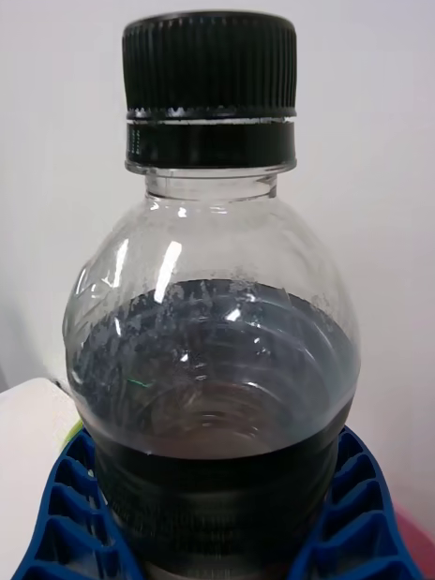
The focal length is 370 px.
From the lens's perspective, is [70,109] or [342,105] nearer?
[342,105]

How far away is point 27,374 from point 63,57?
0.851 meters

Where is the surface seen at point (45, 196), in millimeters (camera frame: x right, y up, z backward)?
(-264, 144, -561)

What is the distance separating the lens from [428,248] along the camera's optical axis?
0.713ft

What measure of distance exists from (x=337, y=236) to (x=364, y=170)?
47mm

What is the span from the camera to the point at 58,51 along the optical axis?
1.356ft

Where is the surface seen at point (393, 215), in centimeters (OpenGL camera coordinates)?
(10.7, 4.5, -22.5)

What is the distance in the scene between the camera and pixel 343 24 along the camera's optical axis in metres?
0.211

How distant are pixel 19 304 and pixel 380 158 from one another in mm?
855

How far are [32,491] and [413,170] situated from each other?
2.129 feet

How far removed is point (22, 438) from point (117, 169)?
1.807 feet

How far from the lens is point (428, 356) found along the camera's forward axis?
0.237 metres

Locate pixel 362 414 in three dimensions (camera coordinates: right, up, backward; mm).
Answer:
(114, -98, -287)

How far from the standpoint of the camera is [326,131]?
0.775ft

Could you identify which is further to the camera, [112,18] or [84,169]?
[84,169]

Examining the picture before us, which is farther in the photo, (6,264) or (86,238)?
(6,264)

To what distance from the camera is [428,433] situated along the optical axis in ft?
0.837

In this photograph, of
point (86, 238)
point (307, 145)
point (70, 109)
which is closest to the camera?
point (307, 145)

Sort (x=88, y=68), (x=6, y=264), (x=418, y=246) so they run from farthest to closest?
(x=6, y=264), (x=88, y=68), (x=418, y=246)

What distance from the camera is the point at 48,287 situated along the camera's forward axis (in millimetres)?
680

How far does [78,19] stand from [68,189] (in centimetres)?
19.9

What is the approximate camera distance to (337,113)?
0.748 ft

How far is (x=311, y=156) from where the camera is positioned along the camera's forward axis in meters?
0.249
